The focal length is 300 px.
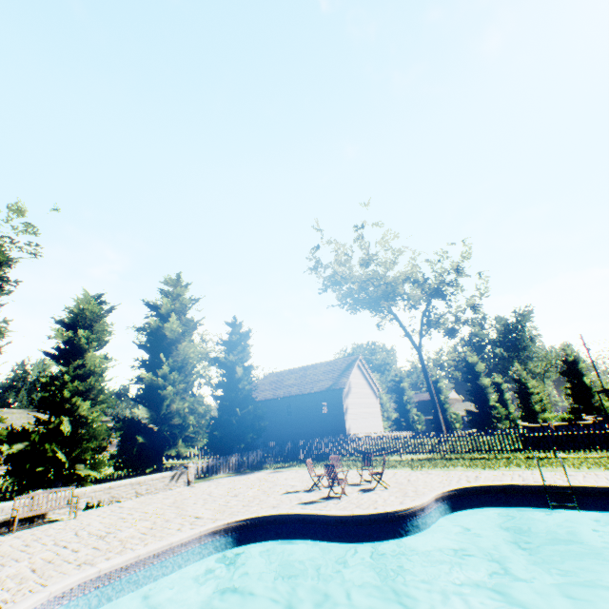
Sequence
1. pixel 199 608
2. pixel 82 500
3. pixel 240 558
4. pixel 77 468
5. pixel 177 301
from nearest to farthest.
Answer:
pixel 199 608, pixel 240 558, pixel 82 500, pixel 77 468, pixel 177 301

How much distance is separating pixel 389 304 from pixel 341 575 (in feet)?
88.8

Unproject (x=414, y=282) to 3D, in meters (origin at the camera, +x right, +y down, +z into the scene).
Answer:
(11.83, -2.41, 32.78)

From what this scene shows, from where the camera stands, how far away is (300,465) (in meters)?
20.0

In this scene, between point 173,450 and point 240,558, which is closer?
point 240,558

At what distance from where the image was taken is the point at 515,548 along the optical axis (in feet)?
32.8

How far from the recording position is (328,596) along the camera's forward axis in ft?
27.4

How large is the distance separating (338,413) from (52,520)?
26.4 metres

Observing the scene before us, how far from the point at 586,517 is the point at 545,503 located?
981 millimetres

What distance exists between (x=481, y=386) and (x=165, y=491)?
42.8 metres

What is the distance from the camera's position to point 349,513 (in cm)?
875

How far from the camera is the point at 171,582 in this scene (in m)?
7.58

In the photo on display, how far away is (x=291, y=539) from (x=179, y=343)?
49.1 feet

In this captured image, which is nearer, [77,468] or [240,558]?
[240,558]

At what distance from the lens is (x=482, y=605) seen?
8367 mm

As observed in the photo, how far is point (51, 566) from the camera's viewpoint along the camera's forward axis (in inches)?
273

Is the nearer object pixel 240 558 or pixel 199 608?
pixel 199 608

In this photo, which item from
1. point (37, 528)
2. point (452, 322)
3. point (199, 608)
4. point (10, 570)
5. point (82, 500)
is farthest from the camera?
point (452, 322)

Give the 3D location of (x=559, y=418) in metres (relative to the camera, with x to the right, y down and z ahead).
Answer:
(42.77, 19.03, 50.97)

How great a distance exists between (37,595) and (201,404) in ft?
51.3

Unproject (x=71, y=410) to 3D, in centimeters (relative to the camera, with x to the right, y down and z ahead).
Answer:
(-1145, 522, 1499)

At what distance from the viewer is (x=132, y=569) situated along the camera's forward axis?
23.0ft

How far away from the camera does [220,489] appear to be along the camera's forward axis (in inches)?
563
